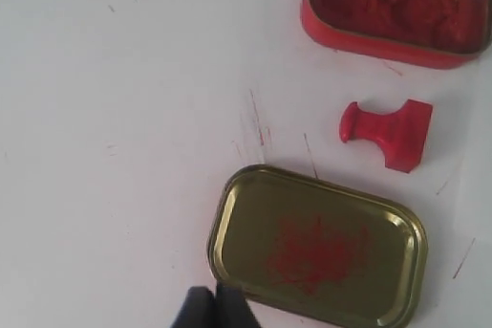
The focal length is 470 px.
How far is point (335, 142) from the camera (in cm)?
31.6
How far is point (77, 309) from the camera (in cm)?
27.7
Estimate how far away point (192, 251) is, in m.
0.29
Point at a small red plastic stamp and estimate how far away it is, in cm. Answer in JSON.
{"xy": [398, 133], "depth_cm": 29.9}
